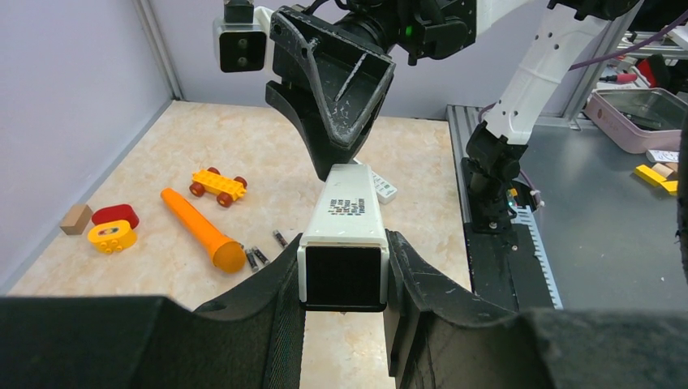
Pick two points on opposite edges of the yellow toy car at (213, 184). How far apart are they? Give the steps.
True size: about 10.9 cm
Edge pixels: (192, 177), (244, 196)
Apparent size = sqrt((244 - 192)^2 + (196 - 177)^2) = 55 px
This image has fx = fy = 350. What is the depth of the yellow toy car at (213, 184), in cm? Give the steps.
Depth = focal length * true size / apparent size = 350 * 10.9 / 55 = 69.4 cm
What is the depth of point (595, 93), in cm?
84.2
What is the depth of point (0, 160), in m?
0.530
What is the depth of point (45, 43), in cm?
58.4
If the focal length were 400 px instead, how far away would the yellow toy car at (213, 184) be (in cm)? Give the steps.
Depth = focal length * true size / apparent size = 400 * 10.9 / 55 = 79.3 cm
